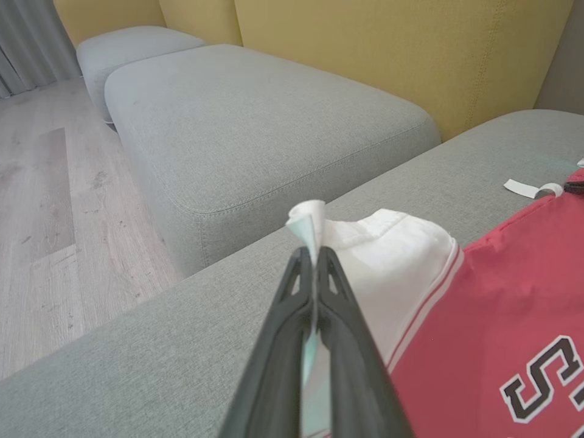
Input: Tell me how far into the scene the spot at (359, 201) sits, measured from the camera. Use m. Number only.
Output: 0.357
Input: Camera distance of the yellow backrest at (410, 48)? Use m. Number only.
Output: 0.639
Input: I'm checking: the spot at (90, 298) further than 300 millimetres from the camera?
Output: Yes.
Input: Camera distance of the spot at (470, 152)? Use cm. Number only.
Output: 40.3
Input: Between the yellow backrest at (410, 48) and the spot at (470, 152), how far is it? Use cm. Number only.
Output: 36.5
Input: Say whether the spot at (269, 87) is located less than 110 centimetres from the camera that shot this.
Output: Yes.
